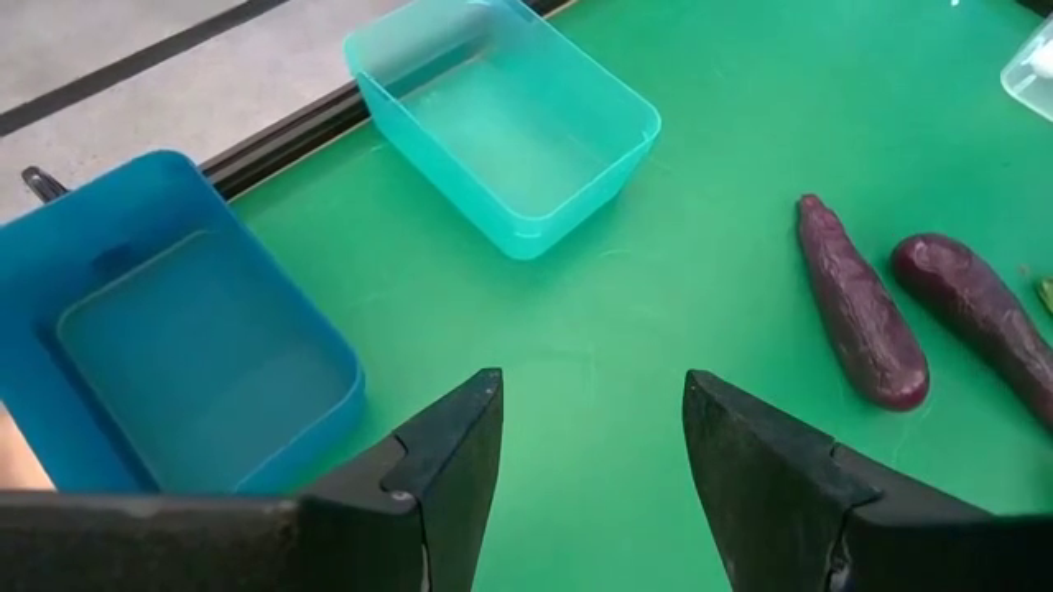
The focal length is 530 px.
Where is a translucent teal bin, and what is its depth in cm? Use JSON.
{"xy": [520, 125], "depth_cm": 39.8}
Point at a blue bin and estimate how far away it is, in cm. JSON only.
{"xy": [181, 372], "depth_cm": 29.7}
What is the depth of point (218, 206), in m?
0.307
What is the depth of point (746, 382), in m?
0.338
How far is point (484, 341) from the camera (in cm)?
32.9
